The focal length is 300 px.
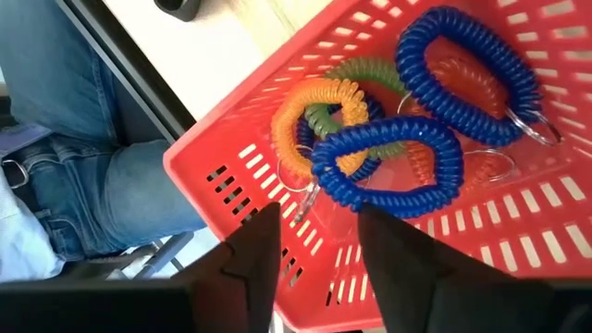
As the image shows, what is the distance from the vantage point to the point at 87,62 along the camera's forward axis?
1.954ft

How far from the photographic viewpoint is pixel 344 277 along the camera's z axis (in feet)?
0.53

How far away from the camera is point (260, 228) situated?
0.08 metres

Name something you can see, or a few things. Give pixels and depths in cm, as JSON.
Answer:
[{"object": "red basket", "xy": [230, 176], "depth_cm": 15.7}]

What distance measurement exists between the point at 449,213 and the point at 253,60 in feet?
0.42

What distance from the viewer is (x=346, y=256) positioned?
17.4 cm

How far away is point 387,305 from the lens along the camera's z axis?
82 millimetres

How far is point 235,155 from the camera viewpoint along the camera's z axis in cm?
16.1

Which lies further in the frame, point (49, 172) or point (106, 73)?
point (106, 73)

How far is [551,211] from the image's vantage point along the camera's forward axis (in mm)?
114

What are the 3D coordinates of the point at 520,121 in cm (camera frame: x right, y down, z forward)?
(8.3, -1.6, 11.0)

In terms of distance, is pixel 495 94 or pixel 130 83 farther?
pixel 130 83

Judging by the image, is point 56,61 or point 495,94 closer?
point 495,94

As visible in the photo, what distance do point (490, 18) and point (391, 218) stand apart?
86 mm

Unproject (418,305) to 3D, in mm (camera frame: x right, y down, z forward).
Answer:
(27, 31, 66)

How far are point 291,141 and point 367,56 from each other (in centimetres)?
5.0

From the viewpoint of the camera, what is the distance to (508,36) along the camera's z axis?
11.1 cm

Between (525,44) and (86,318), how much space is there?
0.459 feet
